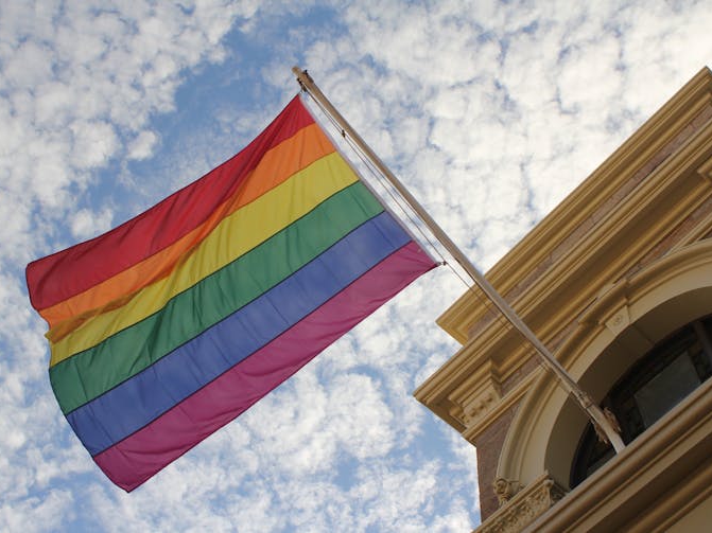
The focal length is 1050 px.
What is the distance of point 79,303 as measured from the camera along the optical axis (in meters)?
12.4

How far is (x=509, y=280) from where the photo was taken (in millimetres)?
13683

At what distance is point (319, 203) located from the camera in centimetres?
1143

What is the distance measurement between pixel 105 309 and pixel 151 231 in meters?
1.06

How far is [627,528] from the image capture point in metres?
7.62

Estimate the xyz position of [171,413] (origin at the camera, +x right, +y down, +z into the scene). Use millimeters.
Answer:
(-1927, 1539, 11005)

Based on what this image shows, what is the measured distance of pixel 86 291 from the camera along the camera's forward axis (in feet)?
40.6

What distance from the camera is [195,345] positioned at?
11168 mm

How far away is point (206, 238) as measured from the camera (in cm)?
1200

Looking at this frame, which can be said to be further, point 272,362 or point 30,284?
point 30,284

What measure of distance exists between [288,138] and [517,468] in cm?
450

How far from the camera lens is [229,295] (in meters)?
11.3

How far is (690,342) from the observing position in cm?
1088

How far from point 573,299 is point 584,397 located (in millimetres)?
2619

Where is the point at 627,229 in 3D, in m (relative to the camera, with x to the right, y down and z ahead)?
(3.09, -0.42, 12.00)

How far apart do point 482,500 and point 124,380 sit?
406 centimetres

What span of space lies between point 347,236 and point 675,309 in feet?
11.4

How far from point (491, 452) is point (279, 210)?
3570 mm

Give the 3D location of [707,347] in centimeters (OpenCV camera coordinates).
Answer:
(351, 80, 1051)

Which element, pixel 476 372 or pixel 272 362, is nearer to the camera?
pixel 272 362
